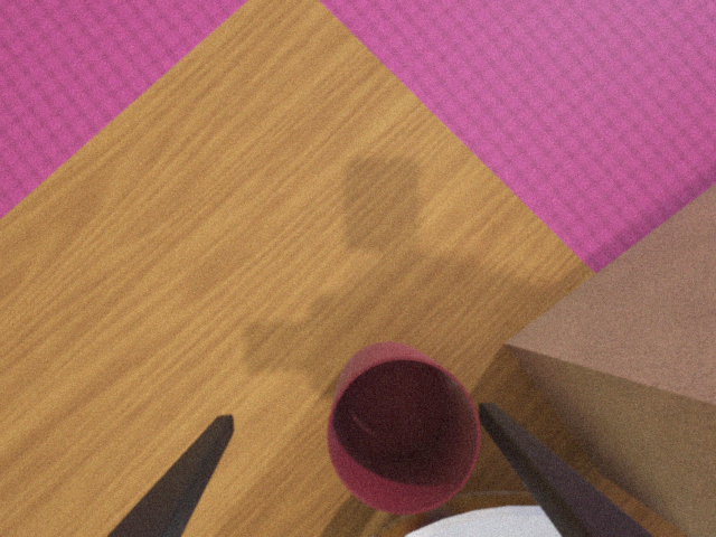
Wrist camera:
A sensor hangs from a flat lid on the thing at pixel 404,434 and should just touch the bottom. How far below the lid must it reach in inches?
1.9 inches

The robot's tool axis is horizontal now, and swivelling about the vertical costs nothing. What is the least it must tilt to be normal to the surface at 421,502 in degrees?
1 deg

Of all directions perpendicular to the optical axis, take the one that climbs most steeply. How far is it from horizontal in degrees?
5 deg

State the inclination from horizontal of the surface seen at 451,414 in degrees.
89 deg

